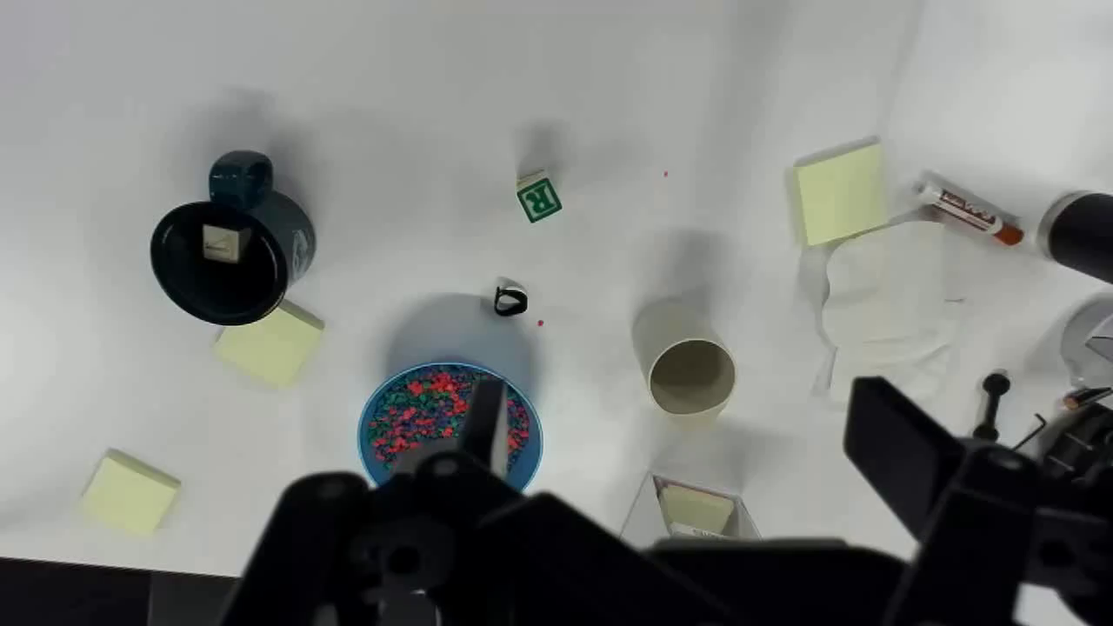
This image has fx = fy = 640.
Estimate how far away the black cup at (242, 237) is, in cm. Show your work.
Real span ≈ 12.7 cm
Edges: (179, 305), (282, 195)
Span in the image = √((282 - 179)² + (305 - 195)²) = 151 px
Distance = focal length · real span / span in the image = 640 · 12.7 / 151 = 53.8 cm
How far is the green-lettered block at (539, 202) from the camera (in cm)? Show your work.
Real span ≈ 3.9 cm
Edges: (528, 175), (546, 217)
Span in the image = √((546 - 528)² + (217 - 175)²) = 46 px
Distance = focal length · real span / span in the image = 640 · 3.9 / 46 = 54.3 cm
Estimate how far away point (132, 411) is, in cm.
66.9
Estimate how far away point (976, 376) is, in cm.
68.4
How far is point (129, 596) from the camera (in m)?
1.11
